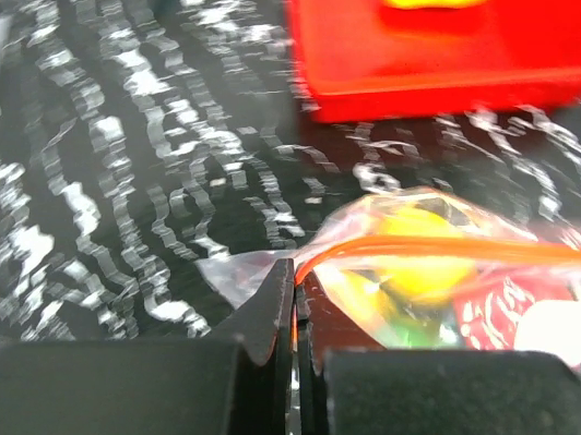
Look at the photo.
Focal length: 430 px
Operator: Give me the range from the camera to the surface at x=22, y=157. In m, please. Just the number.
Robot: 0.408
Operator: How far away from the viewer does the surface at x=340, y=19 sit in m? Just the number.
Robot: 0.444
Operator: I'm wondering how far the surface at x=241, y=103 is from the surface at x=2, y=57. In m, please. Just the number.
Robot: 0.254
